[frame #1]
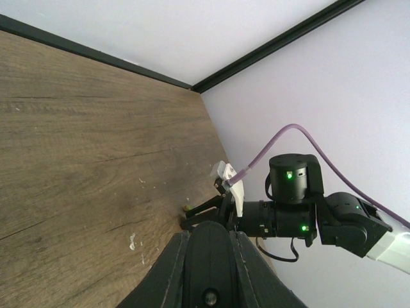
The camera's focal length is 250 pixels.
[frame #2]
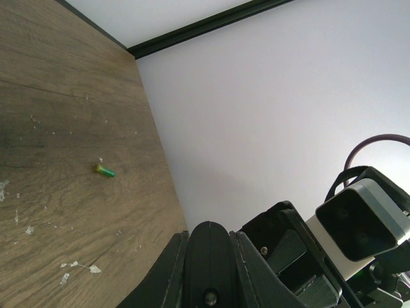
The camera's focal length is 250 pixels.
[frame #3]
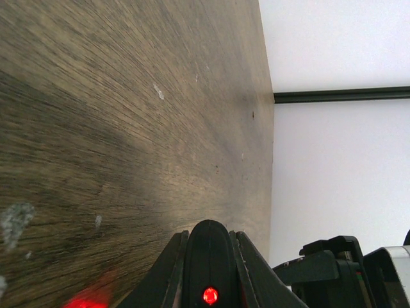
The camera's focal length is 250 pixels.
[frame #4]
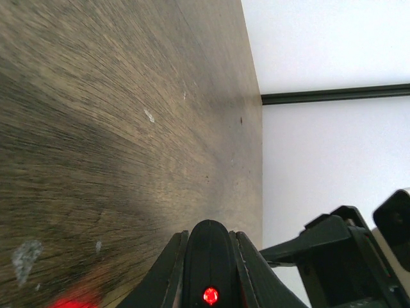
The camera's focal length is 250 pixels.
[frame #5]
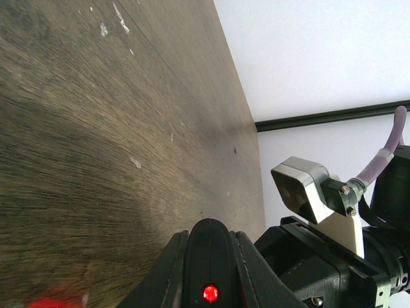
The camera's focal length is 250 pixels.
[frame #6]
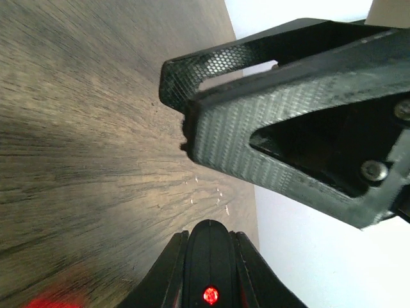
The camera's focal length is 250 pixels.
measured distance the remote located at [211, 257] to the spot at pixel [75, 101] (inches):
2.7
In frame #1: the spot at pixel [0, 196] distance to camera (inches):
8.6
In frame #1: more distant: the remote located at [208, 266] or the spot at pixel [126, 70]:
spot at pixel [126, 70]
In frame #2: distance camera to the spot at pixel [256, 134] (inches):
28.7
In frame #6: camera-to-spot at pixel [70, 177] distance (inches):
3.2
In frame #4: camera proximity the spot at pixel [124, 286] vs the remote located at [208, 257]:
remote located at [208, 257]
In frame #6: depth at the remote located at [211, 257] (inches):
2.9
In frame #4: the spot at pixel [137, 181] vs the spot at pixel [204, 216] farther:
spot at pixel [204, 216]
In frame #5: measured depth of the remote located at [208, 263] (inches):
2.8
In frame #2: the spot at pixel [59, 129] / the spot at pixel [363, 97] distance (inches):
28.6
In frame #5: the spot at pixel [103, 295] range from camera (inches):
3.5
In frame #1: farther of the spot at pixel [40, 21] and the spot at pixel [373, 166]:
spot at pixel [373, 166]
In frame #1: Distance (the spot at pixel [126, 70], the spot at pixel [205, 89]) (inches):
14.3
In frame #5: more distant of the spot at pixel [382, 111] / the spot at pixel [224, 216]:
spot at pixel [382, 111]
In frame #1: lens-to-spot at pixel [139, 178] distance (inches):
15.2
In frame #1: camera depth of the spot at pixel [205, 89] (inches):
32.7
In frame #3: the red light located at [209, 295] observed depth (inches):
2.6
